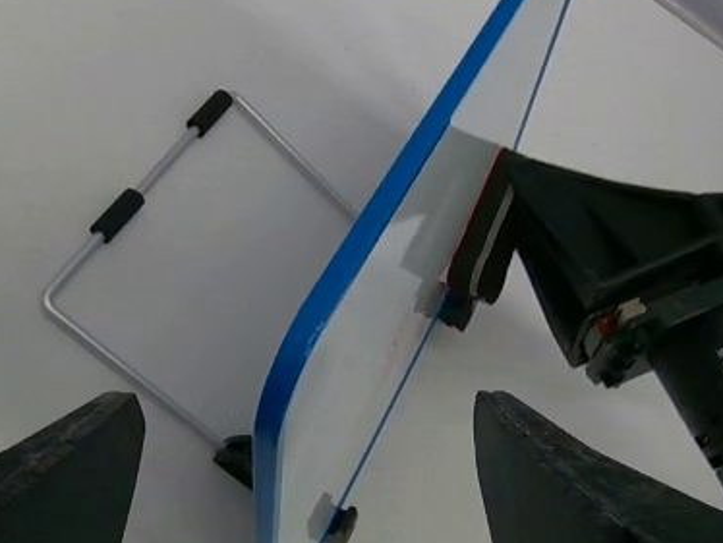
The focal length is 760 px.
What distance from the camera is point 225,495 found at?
325mm

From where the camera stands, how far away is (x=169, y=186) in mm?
354

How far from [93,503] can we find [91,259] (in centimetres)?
21.7

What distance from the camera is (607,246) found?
320 millimetres

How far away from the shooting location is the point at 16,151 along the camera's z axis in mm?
316

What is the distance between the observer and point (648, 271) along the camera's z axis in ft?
0.98

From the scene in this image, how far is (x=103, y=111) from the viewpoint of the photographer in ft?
1.13

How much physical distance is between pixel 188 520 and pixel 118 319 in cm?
9.1

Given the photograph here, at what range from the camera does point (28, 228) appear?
30.9cm

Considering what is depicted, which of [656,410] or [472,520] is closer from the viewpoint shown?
[472,520]

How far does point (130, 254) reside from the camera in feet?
1.09

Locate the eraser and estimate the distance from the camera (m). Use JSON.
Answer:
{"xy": [484, 225], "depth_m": 0.348}

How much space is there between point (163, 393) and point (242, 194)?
0.359 feet

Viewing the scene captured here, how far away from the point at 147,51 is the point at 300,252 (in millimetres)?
122

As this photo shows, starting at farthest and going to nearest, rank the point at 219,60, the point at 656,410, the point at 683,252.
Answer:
the point at 656,410 → the point at 219,60 → the point at 683,252

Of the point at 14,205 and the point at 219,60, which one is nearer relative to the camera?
the point at 14,205

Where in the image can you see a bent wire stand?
[116,215]

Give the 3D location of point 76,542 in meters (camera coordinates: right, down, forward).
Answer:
(-0.044, 0.042, 0.112)

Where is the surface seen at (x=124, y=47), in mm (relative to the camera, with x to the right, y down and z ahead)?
(-112, -106, 361)
